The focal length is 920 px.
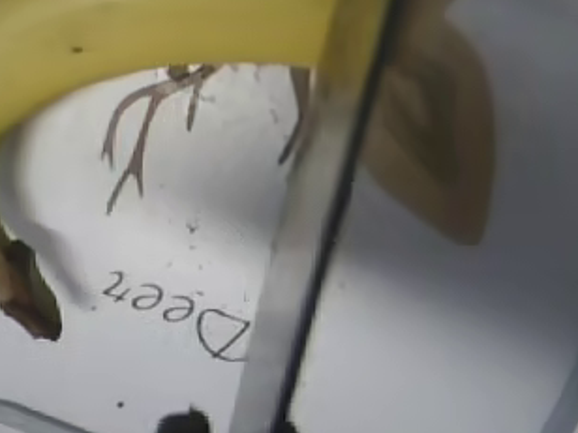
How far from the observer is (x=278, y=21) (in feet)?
0.693

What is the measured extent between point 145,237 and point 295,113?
0.054 metres

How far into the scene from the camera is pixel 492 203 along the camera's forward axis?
25.0 centimetres

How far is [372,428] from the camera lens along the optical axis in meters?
0.264

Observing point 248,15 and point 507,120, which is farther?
point 507,120

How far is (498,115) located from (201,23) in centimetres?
8.3

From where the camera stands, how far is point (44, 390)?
0.875ft

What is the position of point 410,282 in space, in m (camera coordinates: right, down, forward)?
(0.033, 0.018, 0.255)

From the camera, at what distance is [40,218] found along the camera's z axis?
0.839 ft

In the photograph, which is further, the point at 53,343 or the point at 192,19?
the point at 53,343

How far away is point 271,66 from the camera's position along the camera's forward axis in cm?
24.5

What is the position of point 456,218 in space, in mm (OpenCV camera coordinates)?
(45, 1, 251)

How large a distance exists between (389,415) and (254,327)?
4.6 cm

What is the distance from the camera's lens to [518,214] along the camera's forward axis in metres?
0.251

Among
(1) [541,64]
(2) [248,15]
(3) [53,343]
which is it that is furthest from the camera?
(3) [53,343]

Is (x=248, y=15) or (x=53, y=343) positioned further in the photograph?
(x=53, y=343)

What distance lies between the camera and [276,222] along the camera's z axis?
25.3 centimetres

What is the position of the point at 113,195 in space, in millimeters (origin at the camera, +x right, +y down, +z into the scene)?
(-49, -6, 253)

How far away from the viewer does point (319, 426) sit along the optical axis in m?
0.265

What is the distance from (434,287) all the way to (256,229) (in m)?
0.051

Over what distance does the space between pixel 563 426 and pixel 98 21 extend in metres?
0.167

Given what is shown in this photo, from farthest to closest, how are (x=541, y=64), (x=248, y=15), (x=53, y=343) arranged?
(x=53, y=343) > (x=541, y=64) > (x=248, y=15)

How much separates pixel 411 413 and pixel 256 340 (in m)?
0.052
